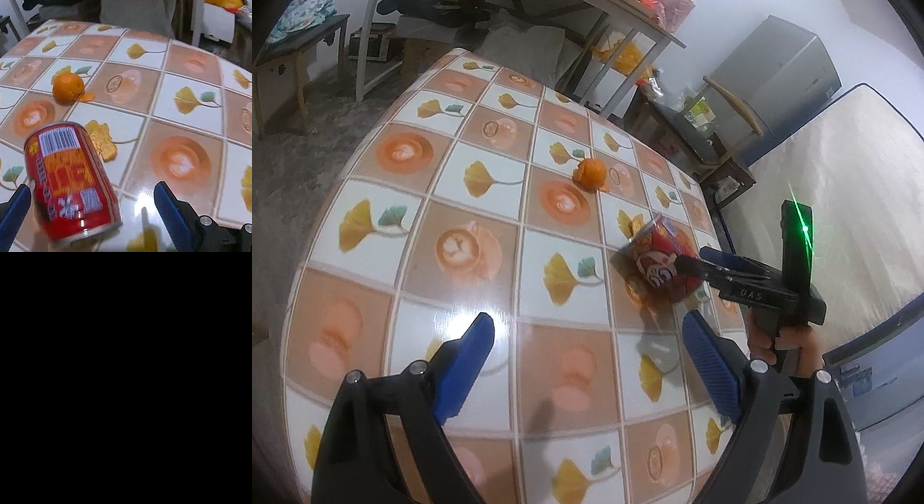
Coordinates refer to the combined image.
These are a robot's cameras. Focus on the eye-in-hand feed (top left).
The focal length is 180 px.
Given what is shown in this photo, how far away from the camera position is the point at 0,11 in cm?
98.1

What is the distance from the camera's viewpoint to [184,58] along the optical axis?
0.947 ft

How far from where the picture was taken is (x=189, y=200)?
6.09 inches

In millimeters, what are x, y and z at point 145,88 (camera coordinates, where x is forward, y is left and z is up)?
(245, -29, 53)

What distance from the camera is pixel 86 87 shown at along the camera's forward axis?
25.2cm

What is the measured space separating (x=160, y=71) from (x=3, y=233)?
27.6cm

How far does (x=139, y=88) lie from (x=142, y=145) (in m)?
0.092

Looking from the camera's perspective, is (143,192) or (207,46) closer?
(143,192)

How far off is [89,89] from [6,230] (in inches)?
8.48

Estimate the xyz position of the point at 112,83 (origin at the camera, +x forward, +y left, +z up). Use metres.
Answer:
(0.254, 0.019, 0.063)

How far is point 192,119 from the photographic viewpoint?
0.693 feet

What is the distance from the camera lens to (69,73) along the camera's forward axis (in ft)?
0.741

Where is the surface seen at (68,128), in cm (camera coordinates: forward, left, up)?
(13.5, 4.6, -0.2)

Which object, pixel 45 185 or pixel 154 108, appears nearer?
pixel 45 185

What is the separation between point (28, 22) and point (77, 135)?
182.7cm

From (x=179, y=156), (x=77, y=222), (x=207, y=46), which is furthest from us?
(x=207, y=46)

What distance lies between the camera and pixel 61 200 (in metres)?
0.096

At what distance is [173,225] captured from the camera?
3.25 inches

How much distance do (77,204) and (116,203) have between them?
0.033 meters

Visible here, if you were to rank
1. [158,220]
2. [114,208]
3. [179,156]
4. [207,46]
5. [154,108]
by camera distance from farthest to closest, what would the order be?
[207,46] → [154,108] → [179,156] → [158,220] → [114,208]

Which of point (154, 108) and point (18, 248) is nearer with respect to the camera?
point (18, 248)

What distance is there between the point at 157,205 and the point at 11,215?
0.294 ft

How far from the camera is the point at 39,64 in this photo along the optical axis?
30.3cm
